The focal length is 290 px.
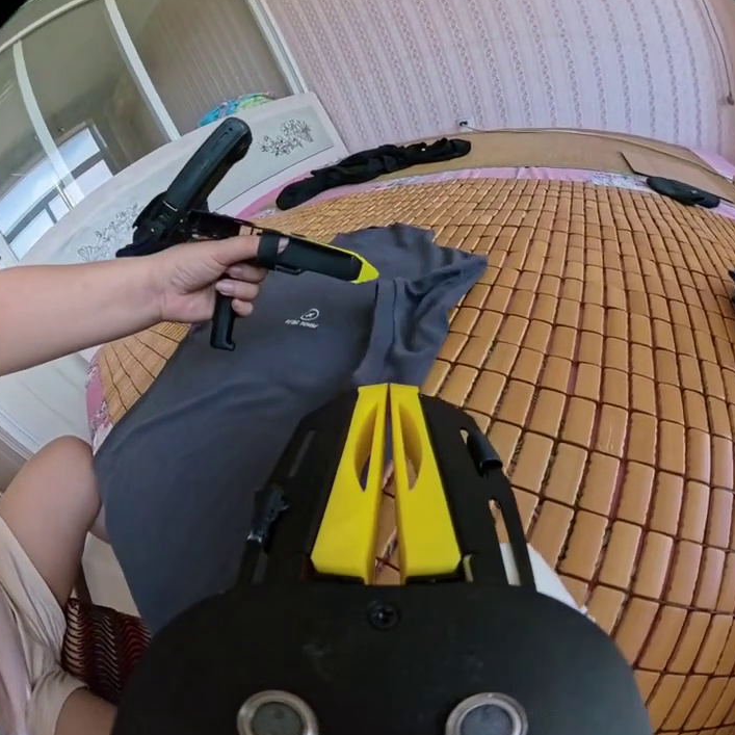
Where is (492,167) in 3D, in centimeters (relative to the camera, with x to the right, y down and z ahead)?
(33.9, -56.7, 66.3)

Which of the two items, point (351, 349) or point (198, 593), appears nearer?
point (198, 593)

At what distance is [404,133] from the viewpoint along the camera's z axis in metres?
1.457

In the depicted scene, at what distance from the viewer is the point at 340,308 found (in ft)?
1.240

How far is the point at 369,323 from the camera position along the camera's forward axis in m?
0.333

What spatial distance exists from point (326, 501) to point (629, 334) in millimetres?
293

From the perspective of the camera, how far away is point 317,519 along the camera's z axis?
0.213 ft

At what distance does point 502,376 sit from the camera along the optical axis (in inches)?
8.74

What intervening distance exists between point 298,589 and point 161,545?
11.54 inches

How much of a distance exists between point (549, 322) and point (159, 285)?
0.355m

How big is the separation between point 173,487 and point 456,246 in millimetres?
478

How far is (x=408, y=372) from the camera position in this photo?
255 millimetres

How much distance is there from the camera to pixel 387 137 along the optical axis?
5.016 ft

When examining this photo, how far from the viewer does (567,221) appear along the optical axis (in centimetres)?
35.3

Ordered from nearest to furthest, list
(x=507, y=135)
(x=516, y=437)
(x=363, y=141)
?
(x=516, y=437) < (x=507, y=135) < (x=363, y=141)

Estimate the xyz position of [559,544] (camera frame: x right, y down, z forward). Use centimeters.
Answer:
(11.3, 10.3, 12.8)

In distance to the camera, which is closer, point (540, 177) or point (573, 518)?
point (573, 518)

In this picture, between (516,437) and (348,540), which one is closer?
(348,540)

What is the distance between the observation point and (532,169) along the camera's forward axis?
56.5 cm

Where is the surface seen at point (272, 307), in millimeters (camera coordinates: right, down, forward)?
(-153, -98, 453)

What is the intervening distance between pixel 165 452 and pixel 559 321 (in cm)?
46.7

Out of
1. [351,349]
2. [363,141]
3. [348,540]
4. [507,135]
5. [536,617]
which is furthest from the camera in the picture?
[363,141]

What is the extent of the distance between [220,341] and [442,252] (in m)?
0.302
